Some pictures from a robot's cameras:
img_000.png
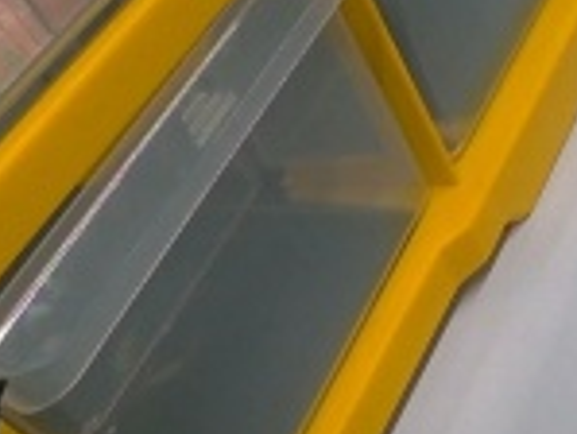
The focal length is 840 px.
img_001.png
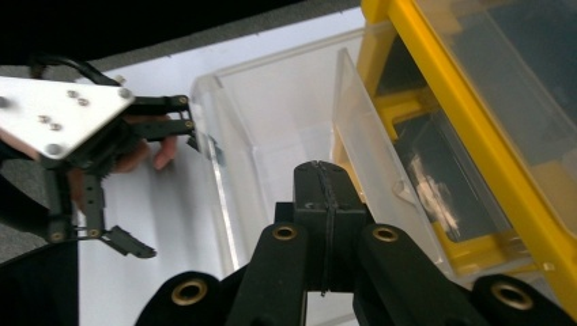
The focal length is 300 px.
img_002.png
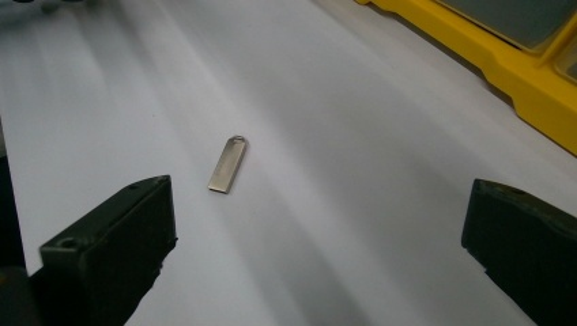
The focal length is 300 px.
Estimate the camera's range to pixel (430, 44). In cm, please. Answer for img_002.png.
20.5

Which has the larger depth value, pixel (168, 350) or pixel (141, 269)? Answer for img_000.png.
pixel (168, 350)

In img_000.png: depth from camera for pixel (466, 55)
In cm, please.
23.2

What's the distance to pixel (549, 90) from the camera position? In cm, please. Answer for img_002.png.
15.1

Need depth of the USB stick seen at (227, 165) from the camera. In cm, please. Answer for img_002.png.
18.3

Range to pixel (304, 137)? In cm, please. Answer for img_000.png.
18.7

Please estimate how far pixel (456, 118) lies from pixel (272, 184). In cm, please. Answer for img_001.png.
23.1

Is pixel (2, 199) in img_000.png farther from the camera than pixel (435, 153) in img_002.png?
no

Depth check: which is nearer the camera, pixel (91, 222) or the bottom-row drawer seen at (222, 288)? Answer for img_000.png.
pixel (91, 222)

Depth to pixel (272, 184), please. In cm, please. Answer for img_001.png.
32.6

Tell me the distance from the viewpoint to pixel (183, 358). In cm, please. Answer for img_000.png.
16.1

